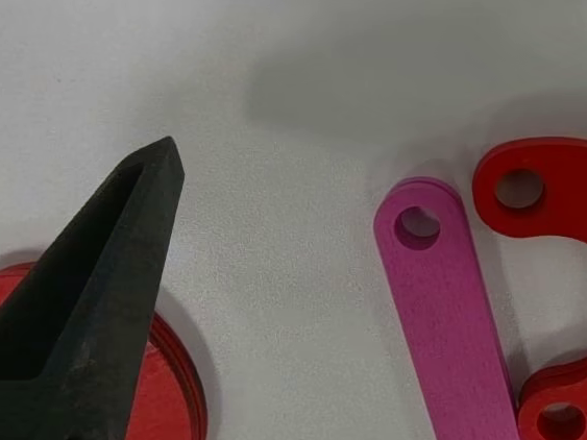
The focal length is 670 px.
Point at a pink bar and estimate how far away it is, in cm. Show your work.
Position in the image: (455, 347)
Endpoints: (419, 382), (504, 358)
Size in pixels = sqrt((504 - 419)^2 + (382 - 358)^2) = 88 px
Physical size ≈ 1.9 cm
Depth = focal length * physical size / size in pixels = 670 * 1.9 / 88 = 14.5 cm
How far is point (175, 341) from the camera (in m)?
0.155
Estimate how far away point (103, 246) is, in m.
0.096
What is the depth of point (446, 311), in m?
0.139
